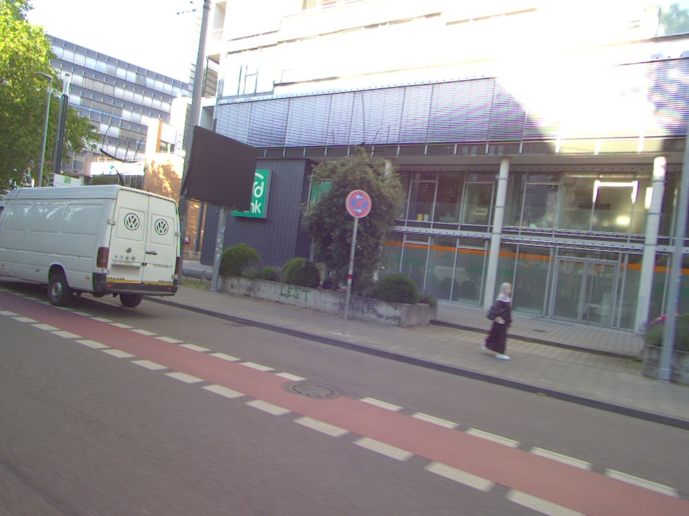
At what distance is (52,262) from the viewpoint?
33.3 ft

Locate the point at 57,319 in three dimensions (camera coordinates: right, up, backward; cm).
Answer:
(-525, -109, -854)

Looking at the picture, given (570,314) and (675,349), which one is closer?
(675,349)

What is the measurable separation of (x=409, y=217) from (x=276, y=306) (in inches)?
473

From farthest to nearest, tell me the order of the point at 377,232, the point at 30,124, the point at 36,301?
the point at 30,124 → the point at 377,232 → the point at 36,301

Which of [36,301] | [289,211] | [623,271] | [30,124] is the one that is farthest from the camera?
[30,124]

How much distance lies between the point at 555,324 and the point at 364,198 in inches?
392

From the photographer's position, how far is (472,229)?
2106cm

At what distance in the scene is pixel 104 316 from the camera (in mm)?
9738

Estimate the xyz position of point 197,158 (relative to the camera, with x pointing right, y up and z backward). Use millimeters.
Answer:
(-4397, 2854, -13967)

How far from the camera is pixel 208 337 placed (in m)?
8.84

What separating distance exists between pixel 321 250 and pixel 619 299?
1218cm

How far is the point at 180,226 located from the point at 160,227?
0.54 metres

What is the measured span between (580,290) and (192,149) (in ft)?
52.5

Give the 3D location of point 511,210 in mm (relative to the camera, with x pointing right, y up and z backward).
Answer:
(7504, 2078, -20495)

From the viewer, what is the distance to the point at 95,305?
11.2m

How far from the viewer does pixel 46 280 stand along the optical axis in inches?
405

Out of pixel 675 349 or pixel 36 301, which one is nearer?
pixel 675 349

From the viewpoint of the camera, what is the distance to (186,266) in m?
10.4

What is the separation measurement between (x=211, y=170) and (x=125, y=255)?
5.81 m

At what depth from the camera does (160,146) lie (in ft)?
207

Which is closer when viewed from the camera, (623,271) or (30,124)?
(623,271)

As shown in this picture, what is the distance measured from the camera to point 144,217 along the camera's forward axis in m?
9.54
